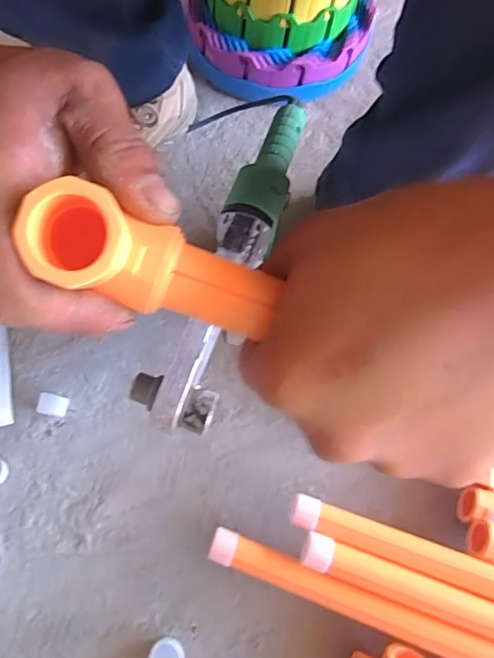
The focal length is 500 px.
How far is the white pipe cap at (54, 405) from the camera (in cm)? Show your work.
Opposite edges: (36, 401), (68, 409)
Physical span ≈ 3.2 cm
Span in the image = sqrt((68 - 36)^2 + (409 - 401)^2) = 33 px
Distance from the camera = focal length * physical span / span in the image = 500 * 3.2 / 33 = 48.5 cm
